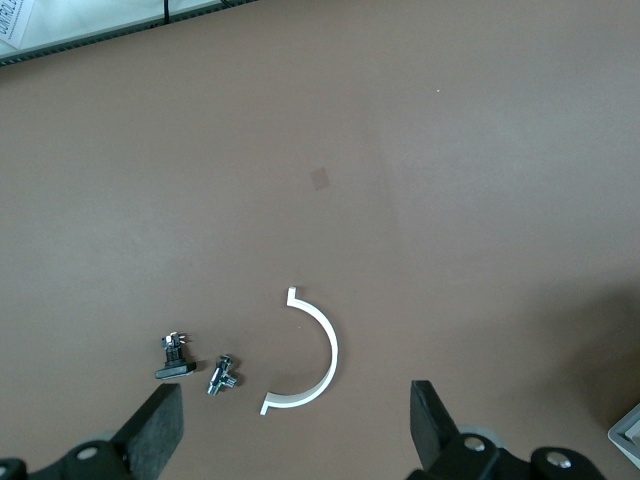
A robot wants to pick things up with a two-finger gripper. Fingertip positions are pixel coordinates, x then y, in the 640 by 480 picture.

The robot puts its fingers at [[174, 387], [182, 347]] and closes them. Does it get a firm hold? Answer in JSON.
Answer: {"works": false, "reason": "slips"}

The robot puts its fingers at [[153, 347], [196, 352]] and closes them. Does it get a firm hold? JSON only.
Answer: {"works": true}

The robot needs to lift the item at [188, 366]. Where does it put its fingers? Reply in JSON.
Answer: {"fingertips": [[160, 358], [201, 368]]}

